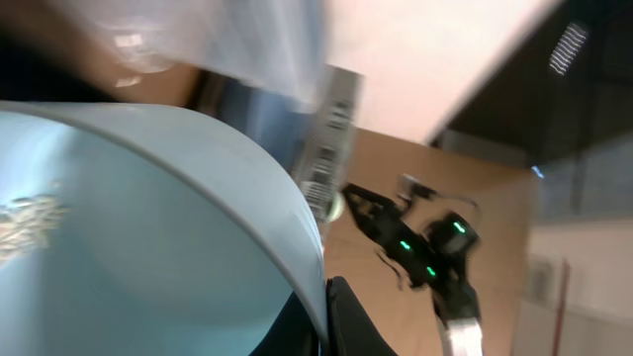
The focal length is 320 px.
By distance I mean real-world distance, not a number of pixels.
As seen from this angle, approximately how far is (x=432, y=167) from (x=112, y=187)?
1154 millimetres

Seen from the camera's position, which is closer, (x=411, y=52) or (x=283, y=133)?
(x=283, y=133)

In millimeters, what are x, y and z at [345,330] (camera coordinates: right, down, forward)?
(5, 29, 61)

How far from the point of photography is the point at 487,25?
600mm

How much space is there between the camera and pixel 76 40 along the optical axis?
0.149 meters

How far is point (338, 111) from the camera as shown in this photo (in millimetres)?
613

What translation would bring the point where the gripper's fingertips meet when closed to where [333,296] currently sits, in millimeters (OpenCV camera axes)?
(5, -6, -19)

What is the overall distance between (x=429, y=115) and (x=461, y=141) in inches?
10.92

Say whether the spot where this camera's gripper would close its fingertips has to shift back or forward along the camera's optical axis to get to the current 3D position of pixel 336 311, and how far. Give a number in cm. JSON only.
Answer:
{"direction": "back", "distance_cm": 2.6}

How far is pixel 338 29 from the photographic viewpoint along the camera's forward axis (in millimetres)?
684

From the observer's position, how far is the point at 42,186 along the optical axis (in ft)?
0.352

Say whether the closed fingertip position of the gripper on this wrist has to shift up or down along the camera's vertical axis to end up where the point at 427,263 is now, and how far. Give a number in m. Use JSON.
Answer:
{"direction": "down", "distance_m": 0.104}

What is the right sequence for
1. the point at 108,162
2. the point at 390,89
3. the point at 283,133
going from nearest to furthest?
the point at 108,162 → the point at 283,133 → the point at 390,89

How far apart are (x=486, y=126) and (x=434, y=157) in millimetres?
198

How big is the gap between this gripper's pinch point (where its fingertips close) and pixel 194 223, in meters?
0.062

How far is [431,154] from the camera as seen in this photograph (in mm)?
1173

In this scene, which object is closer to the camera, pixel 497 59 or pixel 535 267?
pixel 497 59

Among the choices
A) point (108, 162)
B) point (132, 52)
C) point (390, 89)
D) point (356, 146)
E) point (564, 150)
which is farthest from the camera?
point (564, 150)

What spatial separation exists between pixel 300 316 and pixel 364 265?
3.545ft

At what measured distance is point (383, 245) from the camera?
527mm

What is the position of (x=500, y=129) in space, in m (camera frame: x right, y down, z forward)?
(0.631, -0.171, 1.104)

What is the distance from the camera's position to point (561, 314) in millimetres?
1993

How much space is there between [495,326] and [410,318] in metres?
0.277

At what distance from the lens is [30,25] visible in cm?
12.9

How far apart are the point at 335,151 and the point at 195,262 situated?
1.574ft

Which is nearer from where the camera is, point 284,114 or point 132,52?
point 132,52

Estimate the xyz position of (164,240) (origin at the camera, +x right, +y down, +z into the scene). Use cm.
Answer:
(-6.3, 2.5, 13.0)
